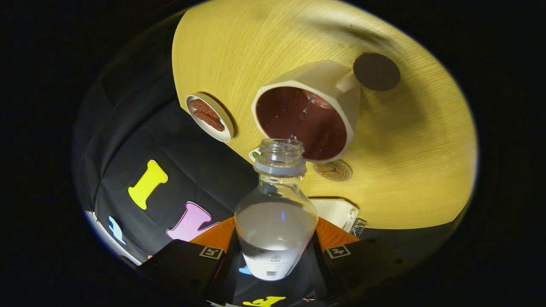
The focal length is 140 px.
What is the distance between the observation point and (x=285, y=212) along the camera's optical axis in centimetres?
8.8

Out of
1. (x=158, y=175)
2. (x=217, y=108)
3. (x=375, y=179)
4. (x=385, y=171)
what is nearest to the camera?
(x=385, y=171)

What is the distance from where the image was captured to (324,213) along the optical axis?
1.207 feet

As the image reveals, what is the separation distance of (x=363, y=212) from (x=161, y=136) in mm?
1058

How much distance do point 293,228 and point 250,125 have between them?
33.7 centimetres

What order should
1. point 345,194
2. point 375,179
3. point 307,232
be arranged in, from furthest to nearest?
point 345,194, point 375,179, point 307,232

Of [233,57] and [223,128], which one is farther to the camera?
[223,128]

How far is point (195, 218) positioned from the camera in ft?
1.692

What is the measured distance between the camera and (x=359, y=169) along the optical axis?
0.272m

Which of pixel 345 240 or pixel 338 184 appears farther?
pixel 338 184

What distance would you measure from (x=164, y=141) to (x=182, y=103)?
27.6cm

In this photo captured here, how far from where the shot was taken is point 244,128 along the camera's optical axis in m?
0.395

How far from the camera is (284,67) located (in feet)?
0.551

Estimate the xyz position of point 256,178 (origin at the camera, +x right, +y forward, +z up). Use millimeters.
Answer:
(-101, 667, -105)

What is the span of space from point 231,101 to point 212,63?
0.130 meters

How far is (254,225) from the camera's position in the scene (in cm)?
8.5

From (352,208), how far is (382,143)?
28.7 centimetres

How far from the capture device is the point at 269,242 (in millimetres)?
79

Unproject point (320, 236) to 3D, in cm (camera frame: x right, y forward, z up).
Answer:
(3.5, 9.2, -7.0)

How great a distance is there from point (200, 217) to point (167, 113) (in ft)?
2.292

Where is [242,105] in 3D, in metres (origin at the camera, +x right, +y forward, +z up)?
(-0.081, 0.305, 0.147)

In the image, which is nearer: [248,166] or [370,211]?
[370,211]

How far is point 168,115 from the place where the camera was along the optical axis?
0.604m
